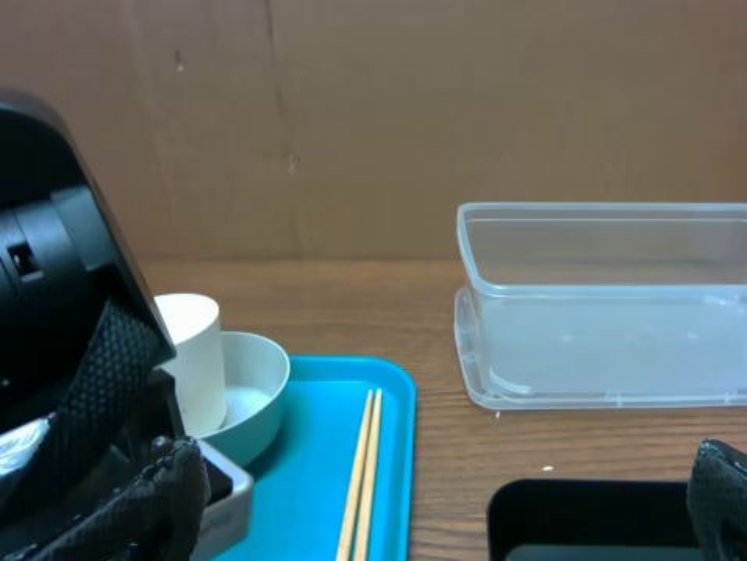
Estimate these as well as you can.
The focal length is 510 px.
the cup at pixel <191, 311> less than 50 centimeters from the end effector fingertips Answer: yes
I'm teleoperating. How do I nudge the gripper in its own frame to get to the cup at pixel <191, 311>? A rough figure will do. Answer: 0.17 meters left, 0.09 meters down, 0.22 meters forward
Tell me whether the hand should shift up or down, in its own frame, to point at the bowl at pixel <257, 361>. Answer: down
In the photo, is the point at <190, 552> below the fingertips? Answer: yes
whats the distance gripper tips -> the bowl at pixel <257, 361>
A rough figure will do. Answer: 0.32 meters
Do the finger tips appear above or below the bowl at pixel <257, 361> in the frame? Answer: below
